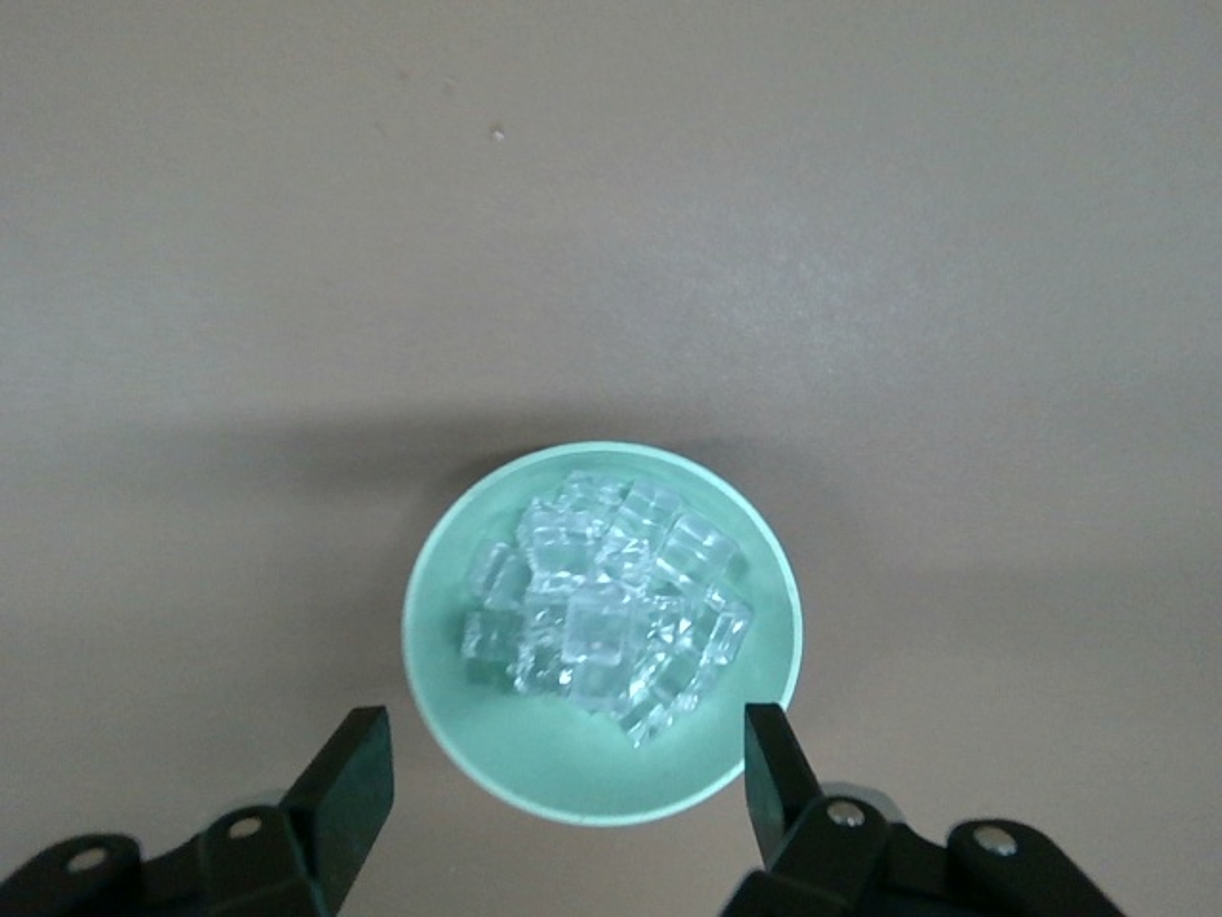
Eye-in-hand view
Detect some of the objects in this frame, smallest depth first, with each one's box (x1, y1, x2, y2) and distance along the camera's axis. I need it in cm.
clear ice cube: [554, 472, 626, 539]; 26.7 cm
clear ice cube: [655, 514, 739, 596]; 27.1 cm
clear ice cube: [517, 501, 598, 588]; 27.4 cm
clear ice cube: [468, 543, 531, 611]; 27.5 cm
clear ice cube: [705, 602, 754, 667]; 27.5 cm
mint green bowl: [403, 441, 802, 825]; 27.8 cm
clear ice cube: [640, 592, 695, 650]; 27.9 cm
clear ice cube: [521, 583, 569, 638]; 28.0 cm
clear ice cube: [460, 609, 523, 665]; 28.0 cm
clear ice cube: [649, 650, 703, 705]; 28.0 cm
clear ice cube: [563, 583, 632, 665]; 28.1 cm
clear ice cube: [512, 642, 573, 695]; 28.2 cm
clear ice cube: [619, 692, 674, 747]; 28.3 cm
clear ice cube: [569, 657, 634, 713]; 28.4 cm

